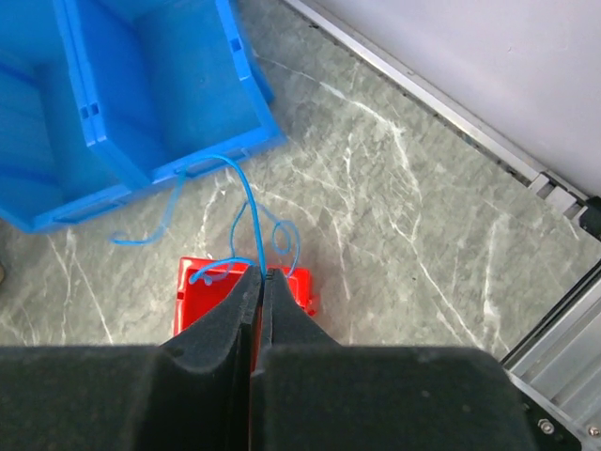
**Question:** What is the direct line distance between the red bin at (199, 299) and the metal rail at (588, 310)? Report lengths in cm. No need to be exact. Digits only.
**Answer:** 35

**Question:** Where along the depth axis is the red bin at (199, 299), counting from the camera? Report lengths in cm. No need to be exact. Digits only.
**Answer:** 38

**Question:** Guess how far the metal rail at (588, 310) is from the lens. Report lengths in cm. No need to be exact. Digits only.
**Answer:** 37

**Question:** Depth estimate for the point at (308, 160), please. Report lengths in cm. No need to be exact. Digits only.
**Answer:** 43

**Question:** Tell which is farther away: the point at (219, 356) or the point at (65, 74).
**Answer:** point at (65, 74)

